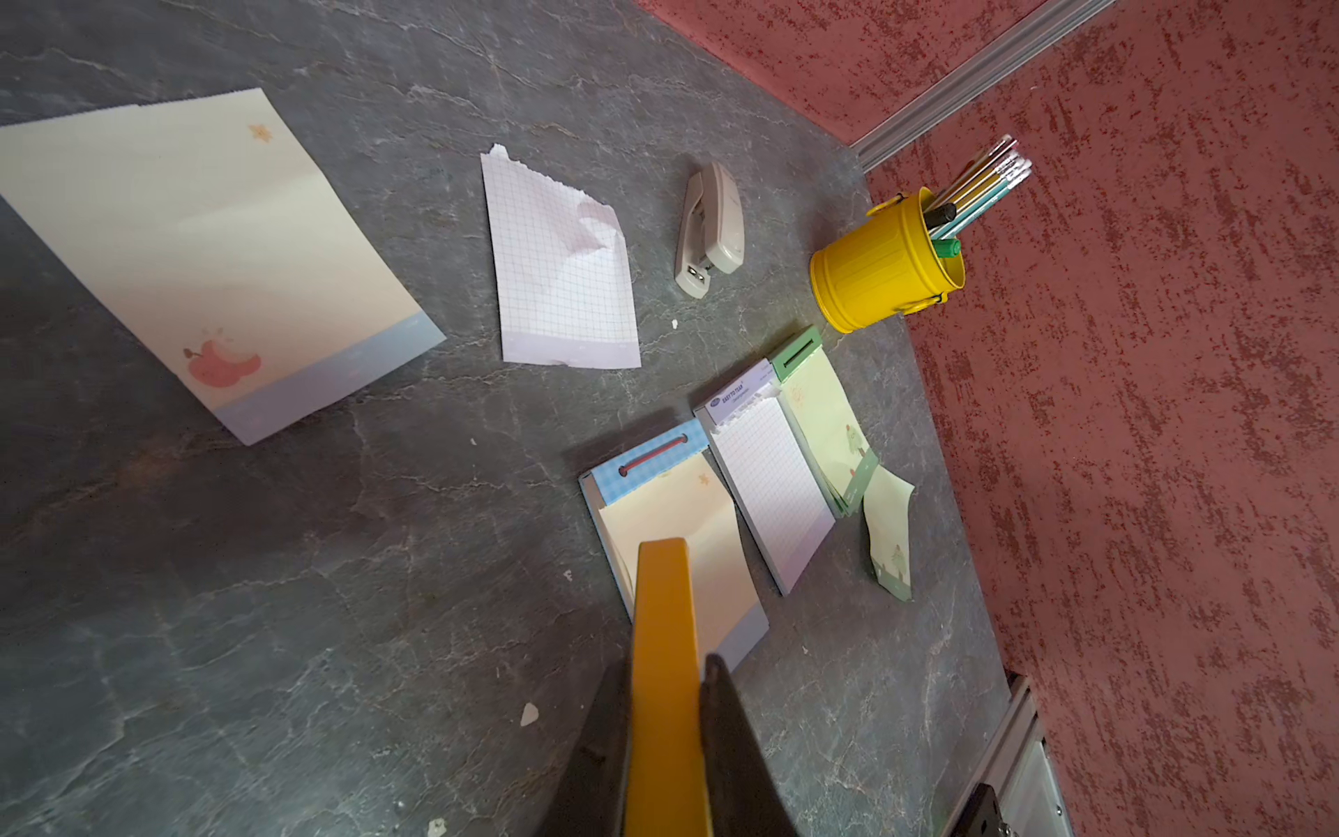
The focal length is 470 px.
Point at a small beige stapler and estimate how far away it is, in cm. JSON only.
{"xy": [713, 213], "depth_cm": 34.7}
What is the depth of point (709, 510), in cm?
29.6
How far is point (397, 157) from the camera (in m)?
0.24
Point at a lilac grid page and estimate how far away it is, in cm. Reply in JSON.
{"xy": [560, 248], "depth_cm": 28.5}
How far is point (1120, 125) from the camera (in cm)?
53.5
